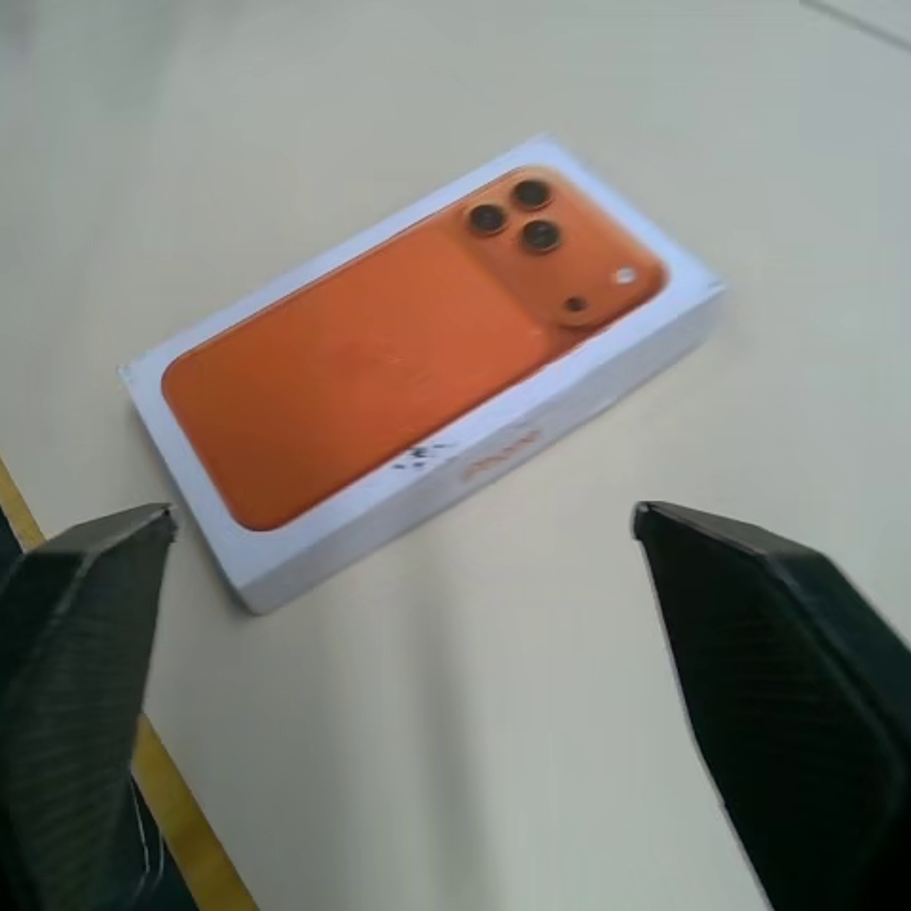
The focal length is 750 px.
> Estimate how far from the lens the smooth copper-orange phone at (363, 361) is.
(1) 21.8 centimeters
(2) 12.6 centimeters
1
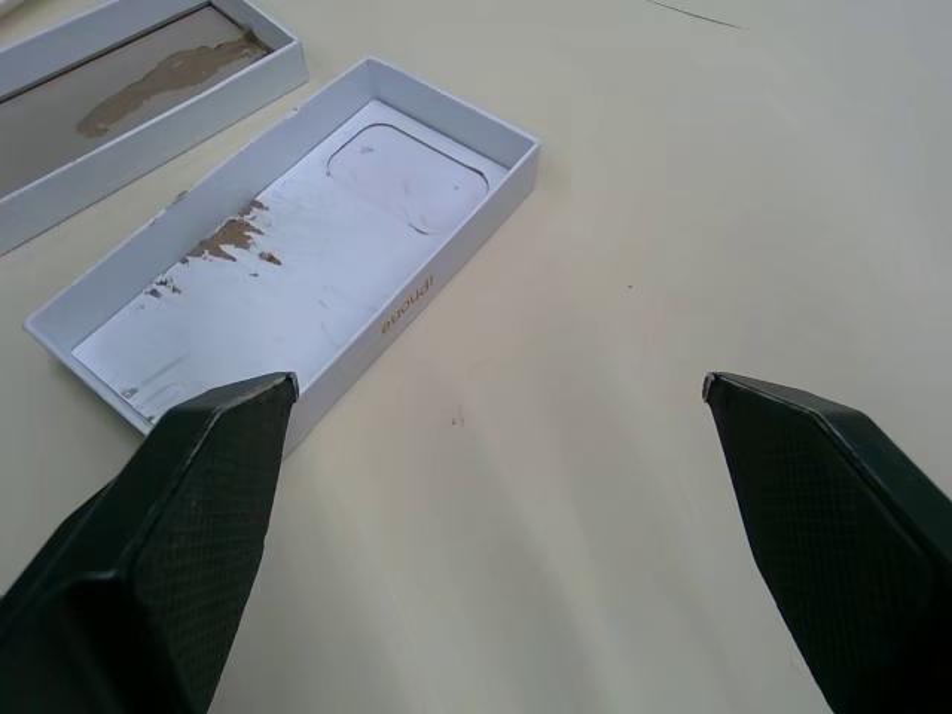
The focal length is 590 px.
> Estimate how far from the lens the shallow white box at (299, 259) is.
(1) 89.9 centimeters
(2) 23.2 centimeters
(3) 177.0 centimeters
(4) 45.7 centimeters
2
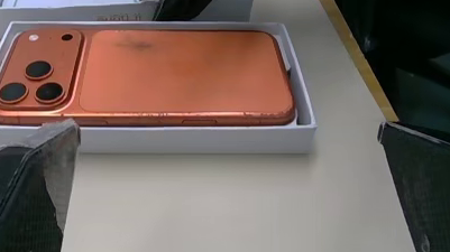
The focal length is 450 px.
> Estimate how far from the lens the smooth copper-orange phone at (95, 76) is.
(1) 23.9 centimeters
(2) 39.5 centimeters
1
